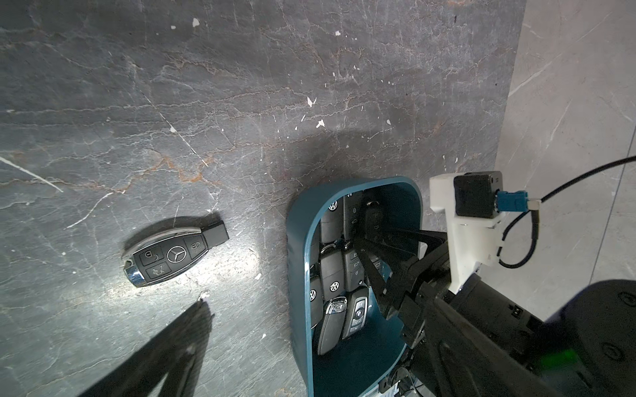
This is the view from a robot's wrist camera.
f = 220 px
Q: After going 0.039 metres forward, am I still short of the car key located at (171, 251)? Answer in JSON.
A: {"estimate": true}
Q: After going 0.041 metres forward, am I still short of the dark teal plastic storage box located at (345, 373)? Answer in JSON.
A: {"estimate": true}
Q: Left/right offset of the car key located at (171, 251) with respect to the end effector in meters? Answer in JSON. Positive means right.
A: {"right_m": -0.115}
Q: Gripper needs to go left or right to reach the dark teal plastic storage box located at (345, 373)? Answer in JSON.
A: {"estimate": "right"}
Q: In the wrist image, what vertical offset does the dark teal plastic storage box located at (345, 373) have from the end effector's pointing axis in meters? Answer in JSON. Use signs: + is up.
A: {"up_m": -0.234}
